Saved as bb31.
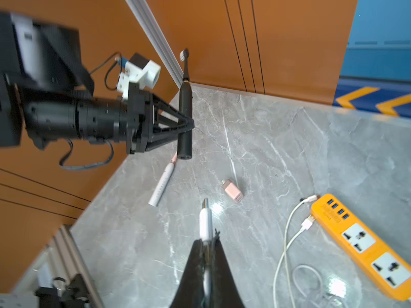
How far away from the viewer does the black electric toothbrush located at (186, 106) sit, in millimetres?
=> 292 mm.
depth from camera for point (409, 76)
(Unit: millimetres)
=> 340 mm.
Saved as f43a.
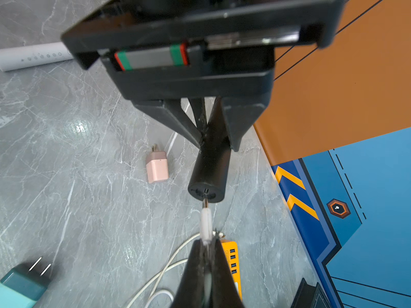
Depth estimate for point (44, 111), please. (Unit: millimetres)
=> 255 mm.
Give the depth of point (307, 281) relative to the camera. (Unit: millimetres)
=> 458 mm.
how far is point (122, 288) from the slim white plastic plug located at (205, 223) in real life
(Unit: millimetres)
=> 244 mm.
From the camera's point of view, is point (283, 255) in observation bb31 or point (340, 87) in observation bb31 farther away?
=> Point (340, 87) in observation bb31.
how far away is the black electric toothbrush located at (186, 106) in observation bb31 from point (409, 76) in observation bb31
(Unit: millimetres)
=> 454 mm.
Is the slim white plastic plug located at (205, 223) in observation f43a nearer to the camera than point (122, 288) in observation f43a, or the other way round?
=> The slim white plastic plug located at (205, 223) in observation f43a.
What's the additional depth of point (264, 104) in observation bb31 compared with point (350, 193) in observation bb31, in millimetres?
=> 197 mm.
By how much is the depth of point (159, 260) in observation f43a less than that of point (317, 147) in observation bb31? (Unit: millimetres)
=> 140 mm.
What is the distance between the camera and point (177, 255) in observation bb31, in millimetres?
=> 435 mm.
